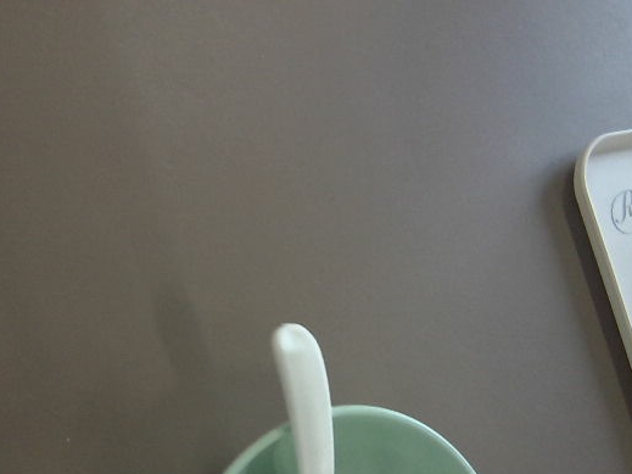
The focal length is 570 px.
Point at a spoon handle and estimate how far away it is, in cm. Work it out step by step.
Pixel: (320, 472)
Endpoints: (288, 417), (330, 409)
Size in the image = √((330 - 288)² + (417 - 409)²) = 43 px
Real size ≈ 1.6 cm
Depth = focal length × real size / size in the image = 570 × 1.6 / 43 = 21.2 cm
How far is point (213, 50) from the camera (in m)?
0.29
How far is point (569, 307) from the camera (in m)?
0.34
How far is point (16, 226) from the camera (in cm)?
24.2
